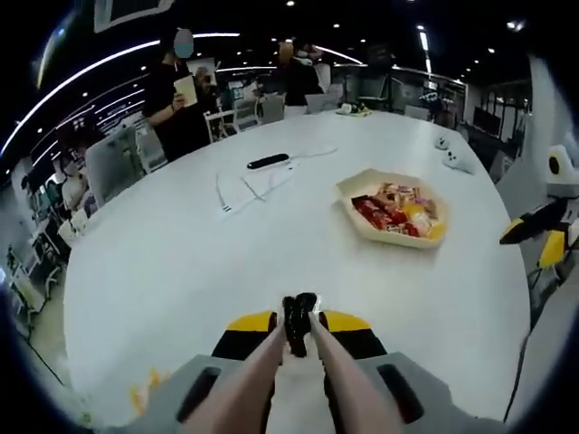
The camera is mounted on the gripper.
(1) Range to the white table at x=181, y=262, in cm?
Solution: 25.3 cm
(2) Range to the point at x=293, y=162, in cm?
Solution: 49.9 cm
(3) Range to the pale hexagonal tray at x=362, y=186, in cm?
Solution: 35.5 cm
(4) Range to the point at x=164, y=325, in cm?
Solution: 17.1 cm
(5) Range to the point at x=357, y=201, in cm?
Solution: 30.4 cm
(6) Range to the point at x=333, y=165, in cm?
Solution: 47.1 cm
